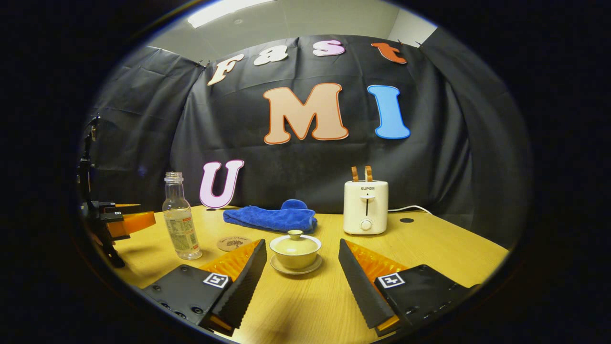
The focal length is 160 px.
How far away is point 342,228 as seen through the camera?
1.575 feet

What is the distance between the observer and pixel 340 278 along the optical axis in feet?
0.664

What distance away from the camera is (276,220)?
0.466 m

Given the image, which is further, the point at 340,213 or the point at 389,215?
the point at 340,213

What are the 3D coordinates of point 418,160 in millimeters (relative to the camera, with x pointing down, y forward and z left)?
(-71, 525, -476)

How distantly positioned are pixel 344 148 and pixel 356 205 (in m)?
0.329

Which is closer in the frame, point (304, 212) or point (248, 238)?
point (248, 238)

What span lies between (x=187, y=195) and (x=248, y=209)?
61.1 cm

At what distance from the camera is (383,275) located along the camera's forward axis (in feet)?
0.246

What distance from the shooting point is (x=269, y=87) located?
27.25 inches

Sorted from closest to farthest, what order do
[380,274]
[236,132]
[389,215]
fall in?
[380,274] < [389,215] < [236,132]

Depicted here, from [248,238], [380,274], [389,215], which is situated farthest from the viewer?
[389,215]

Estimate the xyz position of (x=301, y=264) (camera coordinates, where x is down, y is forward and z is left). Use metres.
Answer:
(0.166, 0.216, 0.008)

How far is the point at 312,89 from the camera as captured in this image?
65.3 cm

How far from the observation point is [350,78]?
2.020 ft

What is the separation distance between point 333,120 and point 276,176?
386mm

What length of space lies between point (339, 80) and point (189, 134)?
3.306 feet

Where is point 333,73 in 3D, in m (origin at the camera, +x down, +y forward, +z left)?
(-0.605, 0.635, -0.141)

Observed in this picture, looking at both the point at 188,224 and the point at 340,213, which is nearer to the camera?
the point at 188,224

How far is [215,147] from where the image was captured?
76.6 centimetres

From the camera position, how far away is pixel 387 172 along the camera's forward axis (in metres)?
0.585

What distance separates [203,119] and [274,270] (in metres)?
1.043

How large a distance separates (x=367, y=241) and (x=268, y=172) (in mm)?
536
